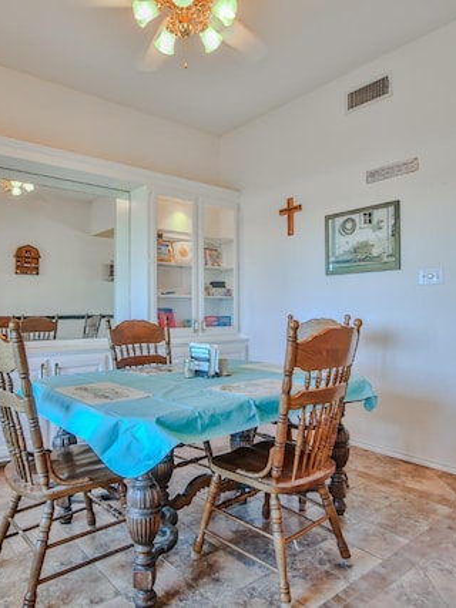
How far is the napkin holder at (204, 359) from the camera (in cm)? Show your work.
Edge pixels: (204, 343), (204, 376)
Actual size ~ 17.6 cm
Size in the image = 376 - 343 = 33 px
Focal length ~ 430 px
Distance from the camera = focal length * actual size / size in the image = 430 * 17.6 / 33 = 229.3 cm
